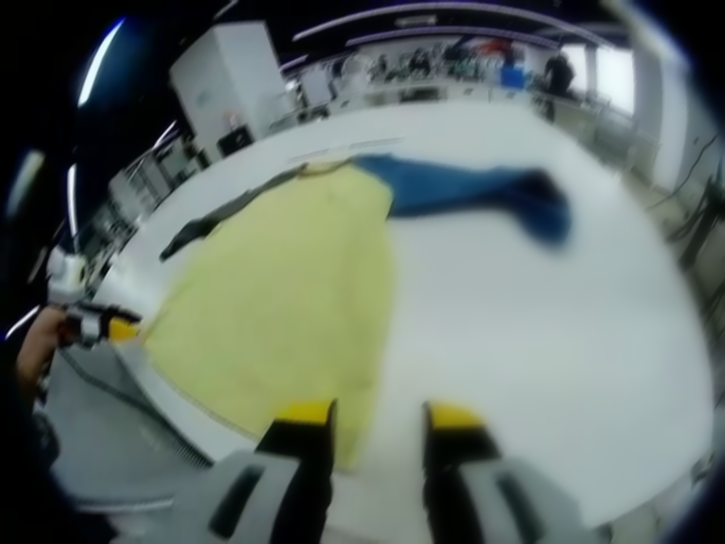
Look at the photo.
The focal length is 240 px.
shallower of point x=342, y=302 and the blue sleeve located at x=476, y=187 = point x=342, y=302
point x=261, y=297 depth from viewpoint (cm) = 22.0
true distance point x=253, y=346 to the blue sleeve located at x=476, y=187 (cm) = 28.4
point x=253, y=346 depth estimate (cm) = 18.7
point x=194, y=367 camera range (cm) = 18.6
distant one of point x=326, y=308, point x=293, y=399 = point x=326, y=308
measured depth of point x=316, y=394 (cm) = 14.9
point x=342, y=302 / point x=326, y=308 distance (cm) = 1.4
